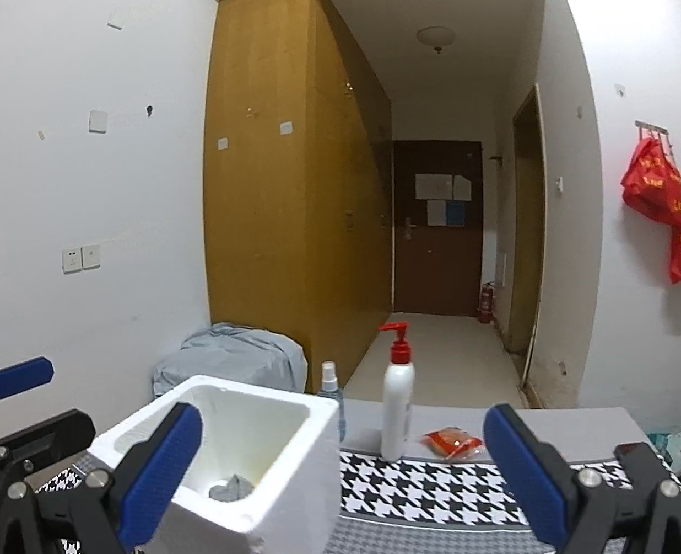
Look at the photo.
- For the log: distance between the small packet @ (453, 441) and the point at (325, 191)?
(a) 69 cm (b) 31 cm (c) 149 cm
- c
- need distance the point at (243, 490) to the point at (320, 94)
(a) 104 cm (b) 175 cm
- b
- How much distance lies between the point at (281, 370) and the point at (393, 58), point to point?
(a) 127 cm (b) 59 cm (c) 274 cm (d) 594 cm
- c
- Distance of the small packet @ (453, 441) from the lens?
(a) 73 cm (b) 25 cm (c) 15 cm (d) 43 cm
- d
